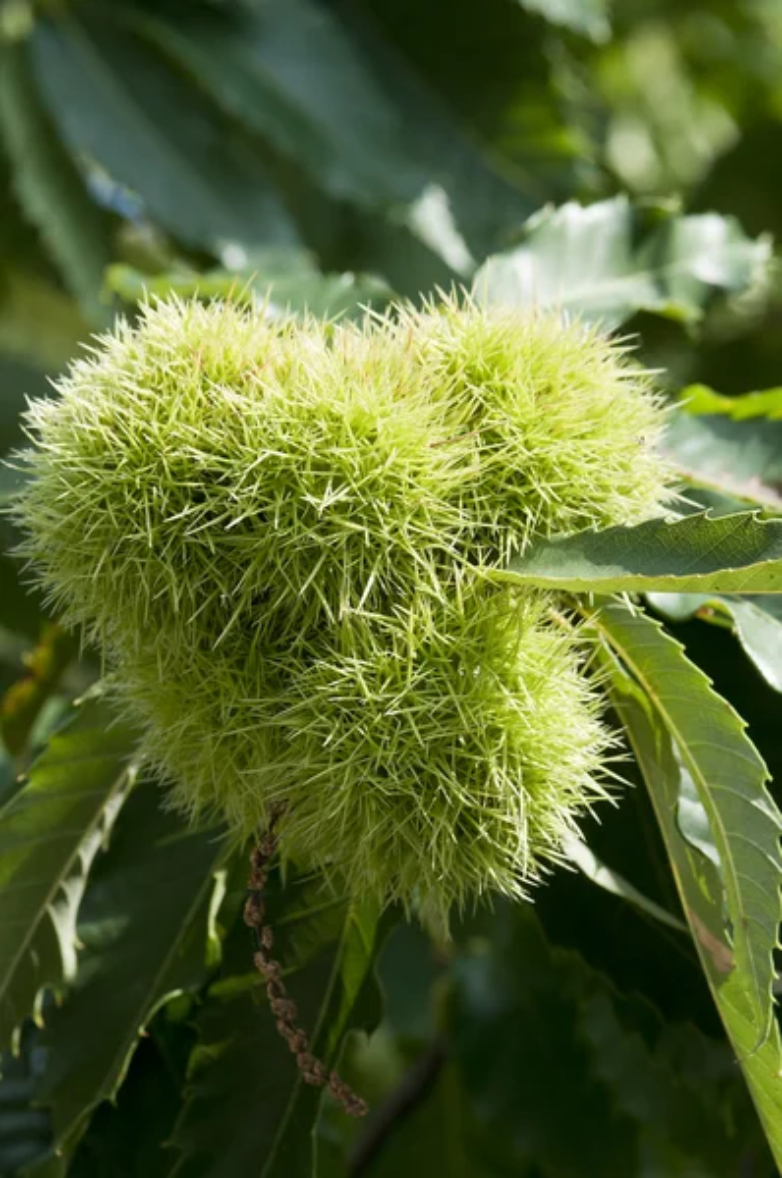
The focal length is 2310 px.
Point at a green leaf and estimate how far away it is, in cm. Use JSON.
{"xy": [130, 955], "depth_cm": 45.8}
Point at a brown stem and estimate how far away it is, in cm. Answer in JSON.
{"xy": [276, 976], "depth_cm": 39.0}
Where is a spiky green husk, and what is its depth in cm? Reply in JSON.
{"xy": [348, 574], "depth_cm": 36.0}
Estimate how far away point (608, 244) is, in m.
0.499
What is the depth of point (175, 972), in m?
0.451
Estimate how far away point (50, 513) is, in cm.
37.3
